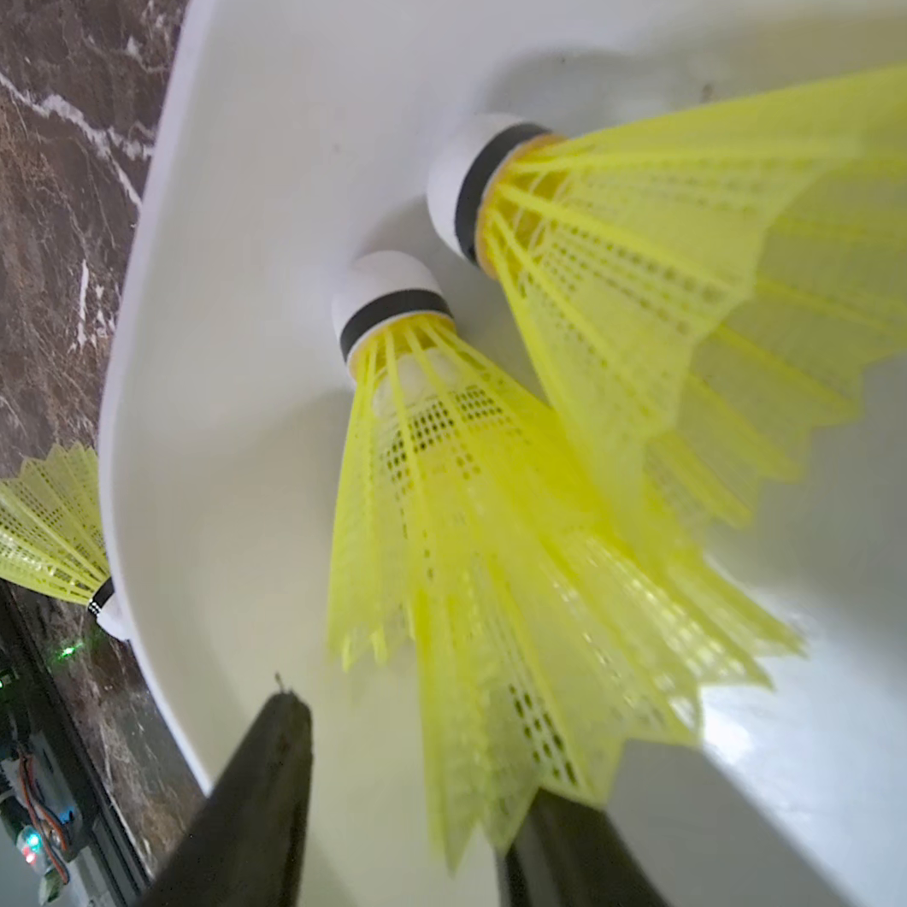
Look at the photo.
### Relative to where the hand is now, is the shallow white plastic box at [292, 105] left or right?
Left.

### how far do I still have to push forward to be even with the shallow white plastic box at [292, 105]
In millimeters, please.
48 millimeters.

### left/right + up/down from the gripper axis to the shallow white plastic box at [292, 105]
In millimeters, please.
20 millimeters left, 85 millimeters up.

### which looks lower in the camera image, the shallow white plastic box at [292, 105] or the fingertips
The fingertips.

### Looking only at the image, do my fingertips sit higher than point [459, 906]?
Yes.

